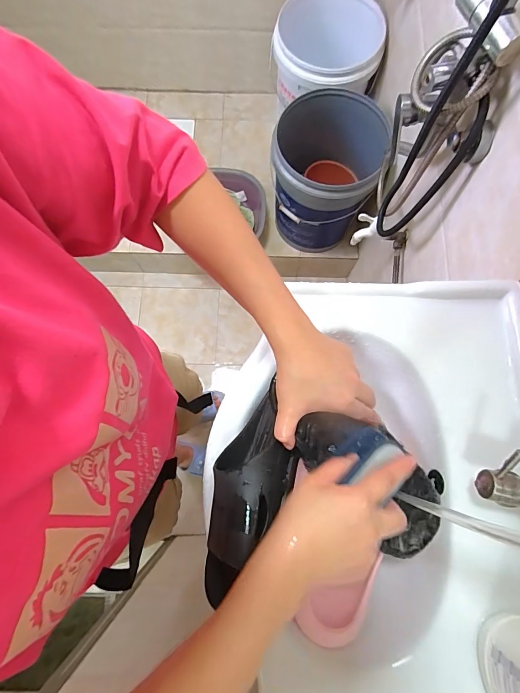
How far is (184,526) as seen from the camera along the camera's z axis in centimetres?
114.6

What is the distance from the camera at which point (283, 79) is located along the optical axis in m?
1.013

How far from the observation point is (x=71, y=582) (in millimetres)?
214

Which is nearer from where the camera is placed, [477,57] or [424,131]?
[477,57]

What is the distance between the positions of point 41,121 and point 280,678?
1.749 ft

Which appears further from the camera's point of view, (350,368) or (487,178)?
(487,178)

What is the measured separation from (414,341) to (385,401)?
95 millimetres

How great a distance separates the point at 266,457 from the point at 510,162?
52.0 cm

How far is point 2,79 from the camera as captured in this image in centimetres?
17.5

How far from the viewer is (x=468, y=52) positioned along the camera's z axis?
0.425m

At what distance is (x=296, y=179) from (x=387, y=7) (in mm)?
616

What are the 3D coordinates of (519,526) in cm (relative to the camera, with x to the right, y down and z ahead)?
(28.8, 19.9, 38.4)

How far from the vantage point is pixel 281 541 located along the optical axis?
26.4 centimetres

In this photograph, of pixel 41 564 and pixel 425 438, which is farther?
pixel 425 438

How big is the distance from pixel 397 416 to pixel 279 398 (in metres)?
0.237

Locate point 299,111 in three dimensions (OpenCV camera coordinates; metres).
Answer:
(0.113, -0.681, 1.003)

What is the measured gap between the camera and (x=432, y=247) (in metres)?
0.704

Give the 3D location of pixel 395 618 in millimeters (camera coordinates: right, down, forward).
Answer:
(152, 304, 387)

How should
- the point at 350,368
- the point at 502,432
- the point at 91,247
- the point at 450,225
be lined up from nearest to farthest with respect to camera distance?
the point at 91,247
the point at 350,368
the point at 502,432
the point at 450,225

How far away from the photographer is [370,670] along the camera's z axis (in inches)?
14.52

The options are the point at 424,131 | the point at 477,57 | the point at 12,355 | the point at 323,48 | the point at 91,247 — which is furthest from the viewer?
the point at 323,48

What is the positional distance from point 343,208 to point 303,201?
0.110 metres

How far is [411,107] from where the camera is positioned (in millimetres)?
554
